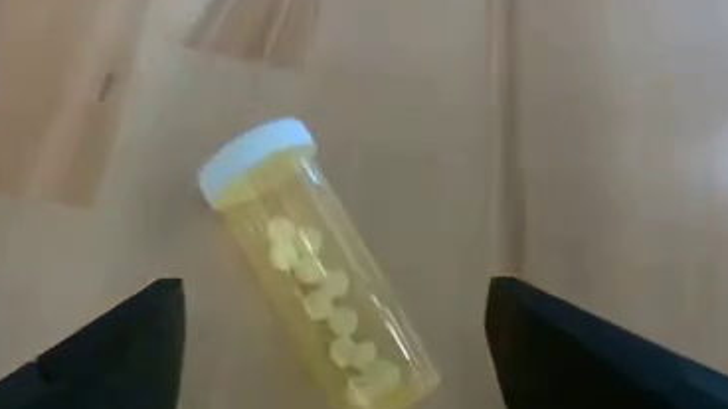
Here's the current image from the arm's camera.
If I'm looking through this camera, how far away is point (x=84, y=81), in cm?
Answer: approx. 14.8 centimeters
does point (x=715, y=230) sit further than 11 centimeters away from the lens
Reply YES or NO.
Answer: YES
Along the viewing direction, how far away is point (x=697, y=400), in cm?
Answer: approx. 7.0 centimeters
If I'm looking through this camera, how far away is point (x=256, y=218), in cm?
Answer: approx. 13.7 centimeters
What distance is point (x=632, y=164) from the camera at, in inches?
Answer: approx. 7.1 inches
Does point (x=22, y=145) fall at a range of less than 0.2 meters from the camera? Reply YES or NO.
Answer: YES
